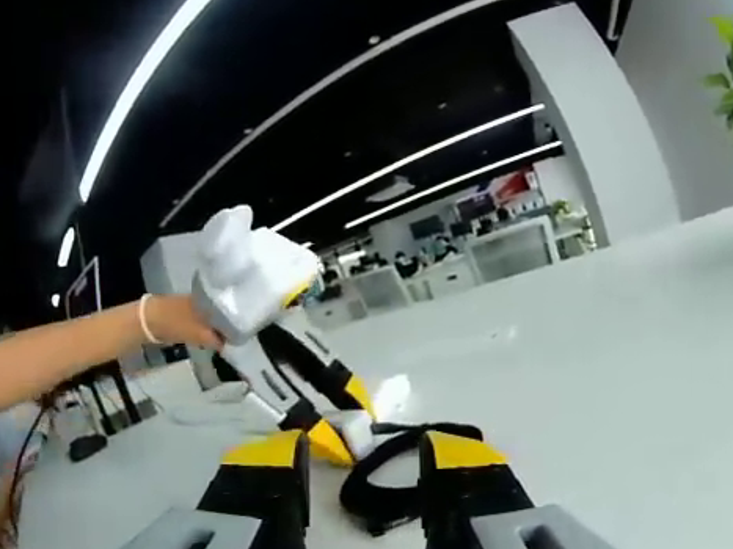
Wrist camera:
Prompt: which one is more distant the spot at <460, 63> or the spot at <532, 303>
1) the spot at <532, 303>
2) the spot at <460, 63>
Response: 2)

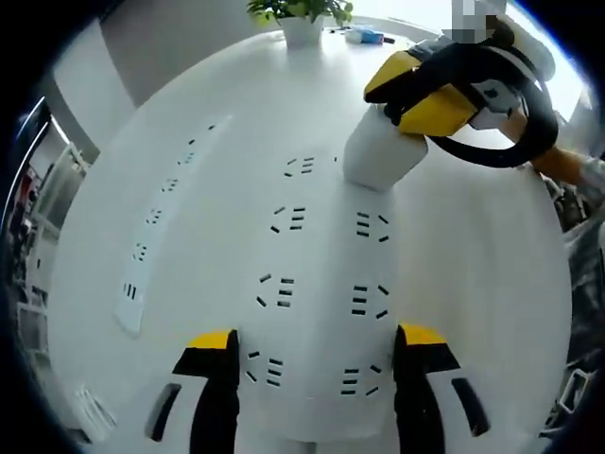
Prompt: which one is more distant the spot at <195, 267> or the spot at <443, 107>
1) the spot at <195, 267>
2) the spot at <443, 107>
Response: 1)

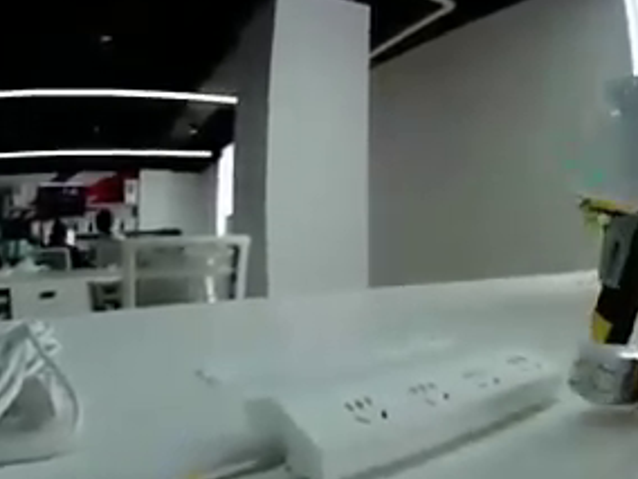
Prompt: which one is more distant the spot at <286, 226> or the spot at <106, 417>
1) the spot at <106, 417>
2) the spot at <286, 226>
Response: 2)

